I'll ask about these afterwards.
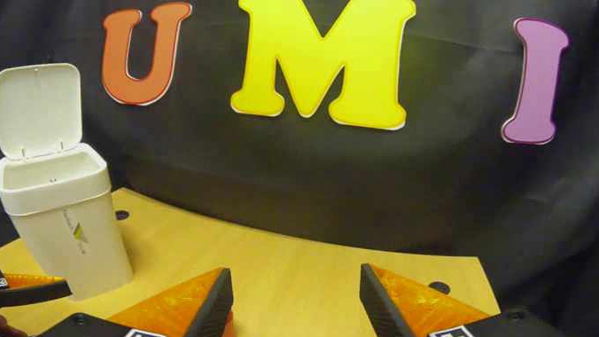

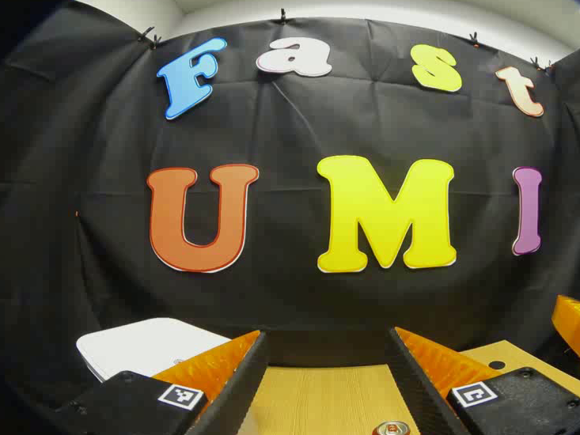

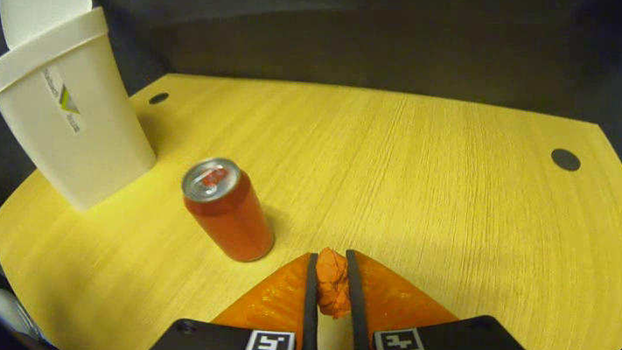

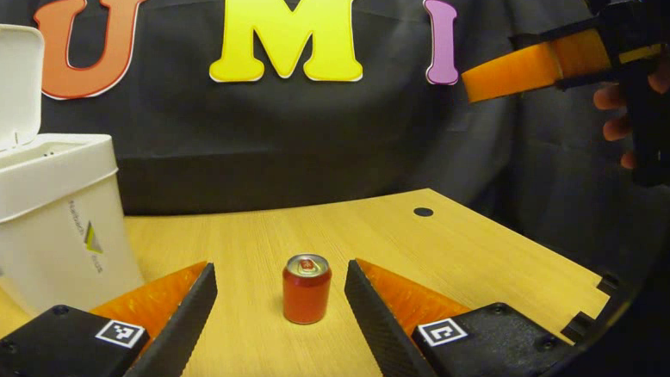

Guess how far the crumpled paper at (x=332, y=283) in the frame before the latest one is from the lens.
Around 121 mm
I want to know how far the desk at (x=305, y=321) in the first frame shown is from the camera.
Around 452 mm
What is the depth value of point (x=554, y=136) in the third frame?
Around 351 mm
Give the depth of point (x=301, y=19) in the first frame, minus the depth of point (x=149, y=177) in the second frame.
-158 mm
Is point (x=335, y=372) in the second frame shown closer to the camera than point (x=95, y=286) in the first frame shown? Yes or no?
No
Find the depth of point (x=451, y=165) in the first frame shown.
Around 526 mm
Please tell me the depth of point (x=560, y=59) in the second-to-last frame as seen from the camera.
Around 287 mm
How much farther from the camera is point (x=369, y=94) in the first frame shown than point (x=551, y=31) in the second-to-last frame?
248 mm
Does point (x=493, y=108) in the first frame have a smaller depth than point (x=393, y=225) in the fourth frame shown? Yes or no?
Yes
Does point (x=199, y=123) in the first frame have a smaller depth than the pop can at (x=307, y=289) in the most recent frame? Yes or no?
No
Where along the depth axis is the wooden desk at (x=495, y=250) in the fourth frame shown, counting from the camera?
Around 605 mm
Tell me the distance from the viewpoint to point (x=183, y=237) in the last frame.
Around 515 mm
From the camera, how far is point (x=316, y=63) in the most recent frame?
Around 539 mm
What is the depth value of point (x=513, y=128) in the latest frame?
Around 817 mm
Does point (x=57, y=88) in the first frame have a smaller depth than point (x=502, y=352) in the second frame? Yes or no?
Yes
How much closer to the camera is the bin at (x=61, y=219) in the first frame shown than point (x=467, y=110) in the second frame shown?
247 mm
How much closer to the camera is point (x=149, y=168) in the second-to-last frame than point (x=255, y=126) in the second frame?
240 mm
